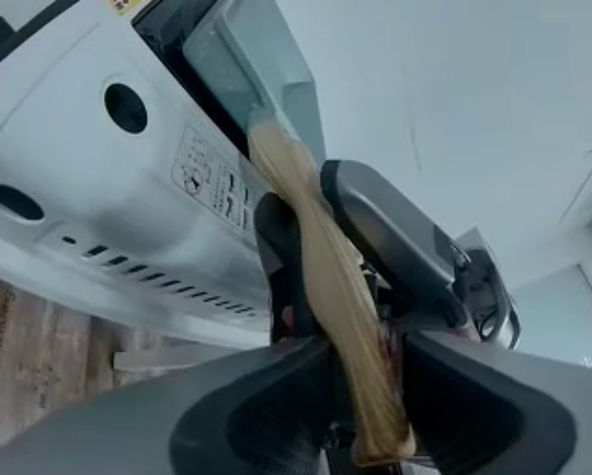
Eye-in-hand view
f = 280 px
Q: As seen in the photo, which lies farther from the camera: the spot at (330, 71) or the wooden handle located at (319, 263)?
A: The spot at (330, 71).
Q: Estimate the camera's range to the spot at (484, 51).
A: About 21.1 inches.
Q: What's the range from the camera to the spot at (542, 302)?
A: About 70.0 inches.
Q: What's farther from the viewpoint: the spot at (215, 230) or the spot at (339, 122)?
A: The spot at (339, 122).
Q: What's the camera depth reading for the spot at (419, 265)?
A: About 4.7 inches.
